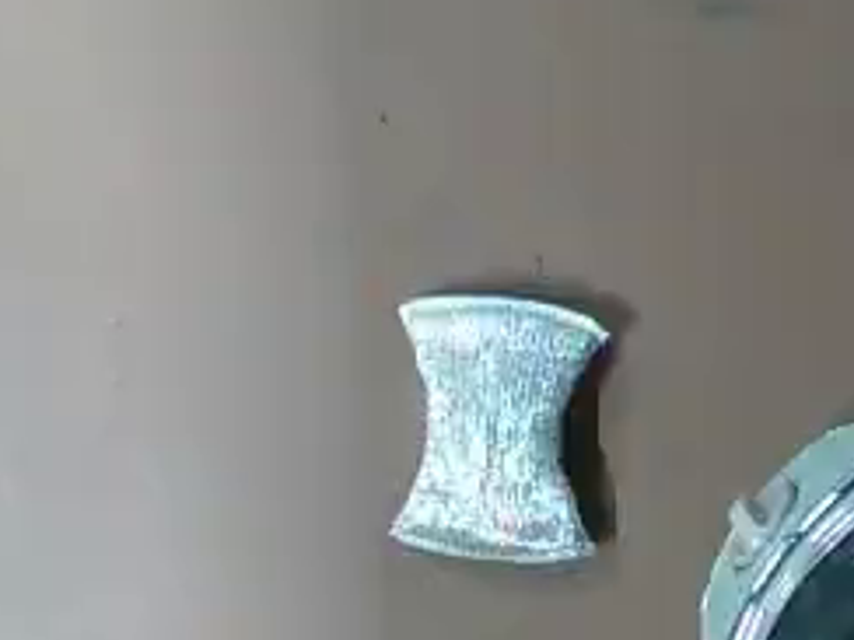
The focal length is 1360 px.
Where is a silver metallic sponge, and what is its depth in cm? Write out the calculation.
Location: (502, 358)
Edge pixels: (488, 556), (505, 298)
Span in the image = √((505 - 488)² + (556 - 298)²) = 259 px
True span ≈ 11.7 cm
Distance = focal length · true span / span in the image = 1360 · 11.7 / 259 = 61.4 cm
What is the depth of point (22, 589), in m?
0.643
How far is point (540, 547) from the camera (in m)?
0.616
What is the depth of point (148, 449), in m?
0.631
